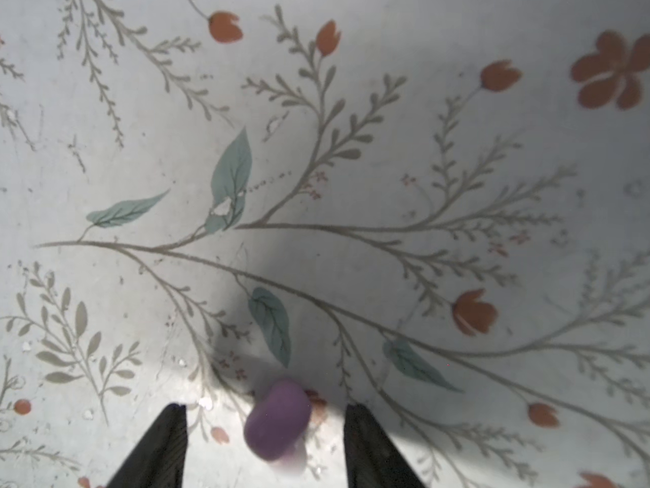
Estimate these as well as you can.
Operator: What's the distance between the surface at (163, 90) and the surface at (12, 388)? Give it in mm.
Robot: Approximately 114mm.
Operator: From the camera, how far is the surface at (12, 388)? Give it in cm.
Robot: The depth is 10.8cm.
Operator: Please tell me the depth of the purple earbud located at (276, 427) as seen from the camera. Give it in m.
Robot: Roughly 0.093m.
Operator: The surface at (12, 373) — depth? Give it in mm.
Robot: Its depth is about 107mm.
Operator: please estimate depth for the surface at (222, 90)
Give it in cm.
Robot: I'd estimate 8.9cm.
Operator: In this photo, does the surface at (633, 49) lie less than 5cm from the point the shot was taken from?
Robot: no
